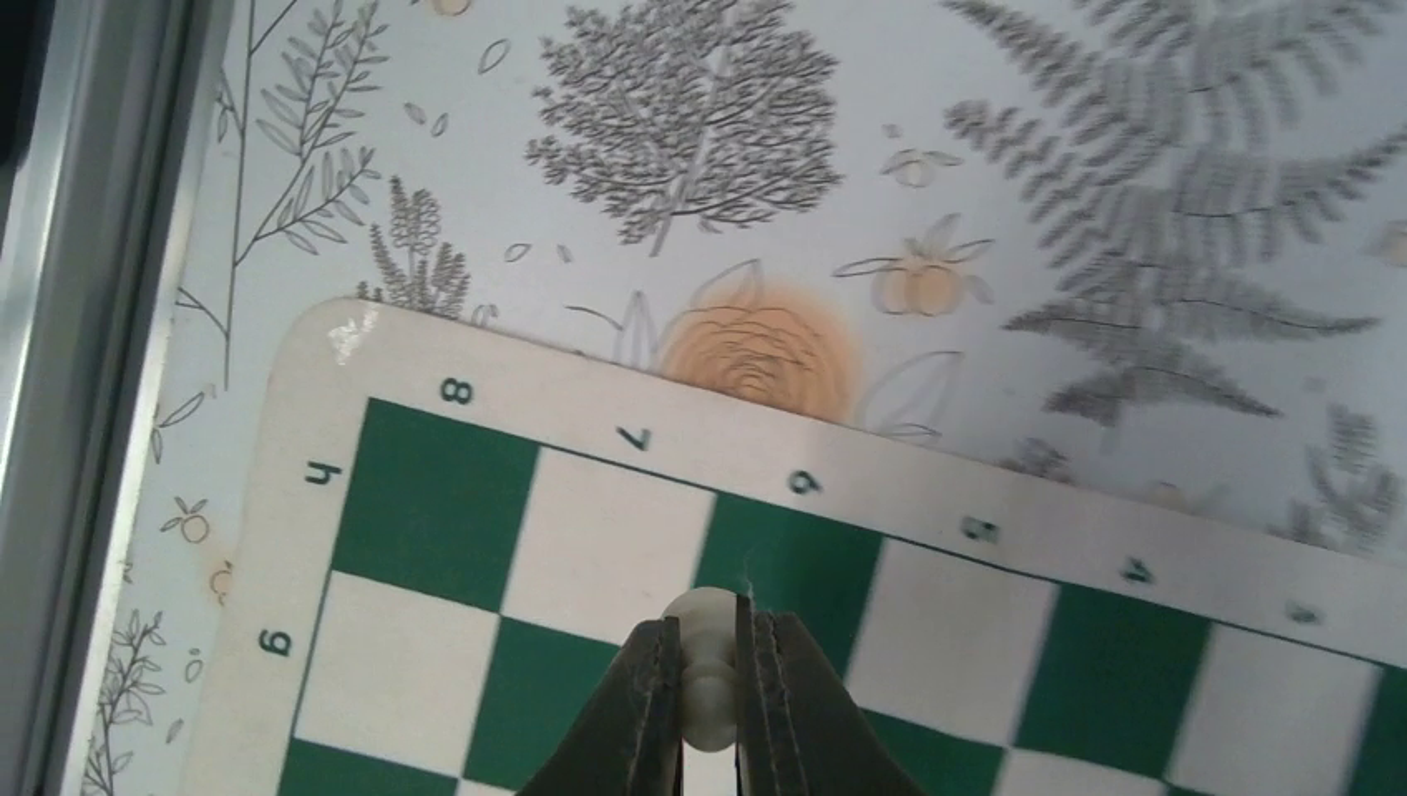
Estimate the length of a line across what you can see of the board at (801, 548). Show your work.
True size ≈ 22.5 cm
Opposite edges: (239, 548), (1308, 548)
Size in pixels = 1308 − 239 = 1069 px
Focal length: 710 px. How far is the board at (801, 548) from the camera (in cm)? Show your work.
Distance = focal length × true size / size in pixels = 710 × 22.5 / 1069 = 14.9 cm
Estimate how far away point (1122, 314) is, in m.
0.146
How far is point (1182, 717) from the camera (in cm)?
15.1
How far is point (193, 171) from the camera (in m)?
0.145
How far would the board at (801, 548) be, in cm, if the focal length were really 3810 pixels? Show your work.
Distance = focal length × true size / size in pixels = 3810 × 22.5 / 1069 = 80.2 cm
